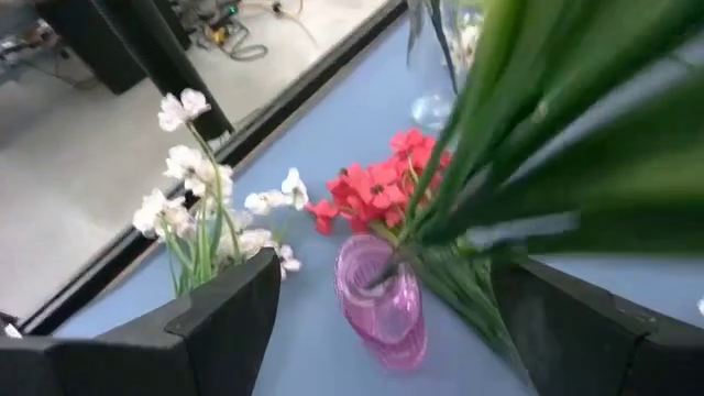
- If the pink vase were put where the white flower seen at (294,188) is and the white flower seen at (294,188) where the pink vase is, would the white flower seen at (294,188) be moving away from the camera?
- no
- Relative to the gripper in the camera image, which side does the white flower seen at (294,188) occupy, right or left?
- left
